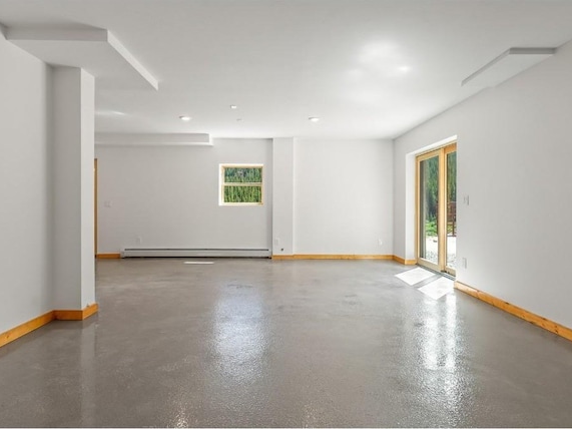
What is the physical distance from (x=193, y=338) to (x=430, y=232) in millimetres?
4847

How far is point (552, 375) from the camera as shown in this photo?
240 centimetres

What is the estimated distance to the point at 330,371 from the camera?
244 centimetres

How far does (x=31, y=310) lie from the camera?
3.29 metres

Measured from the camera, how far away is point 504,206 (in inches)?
161

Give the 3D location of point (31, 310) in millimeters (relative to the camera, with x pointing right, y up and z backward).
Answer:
(-2200, -828, -3292)

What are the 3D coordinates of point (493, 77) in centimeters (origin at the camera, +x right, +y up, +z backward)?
(212, 139, -390)

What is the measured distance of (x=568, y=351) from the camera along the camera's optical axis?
282 centimetres

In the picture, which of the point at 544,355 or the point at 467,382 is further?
the point at 544,355

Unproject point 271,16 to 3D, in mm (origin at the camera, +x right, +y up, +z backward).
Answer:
(-102, 1444, -2787)

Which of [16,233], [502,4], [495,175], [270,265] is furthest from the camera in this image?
[270,265]

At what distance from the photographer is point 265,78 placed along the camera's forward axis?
415 centimetres

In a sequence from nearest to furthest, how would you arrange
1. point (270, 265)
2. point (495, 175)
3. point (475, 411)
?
point (475, 411), point (495, 175), point (270, 265)

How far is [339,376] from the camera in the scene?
2.37 m

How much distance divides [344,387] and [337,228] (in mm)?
5853

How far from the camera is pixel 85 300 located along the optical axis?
368 centimetres

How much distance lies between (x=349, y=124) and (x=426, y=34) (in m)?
3.41

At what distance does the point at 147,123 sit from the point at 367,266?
4647 mm

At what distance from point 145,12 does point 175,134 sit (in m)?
5.06

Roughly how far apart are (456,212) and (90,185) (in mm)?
4582

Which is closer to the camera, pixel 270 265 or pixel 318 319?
pixel 318 319

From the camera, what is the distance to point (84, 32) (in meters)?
3.00

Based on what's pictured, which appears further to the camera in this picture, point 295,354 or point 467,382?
point 295,354
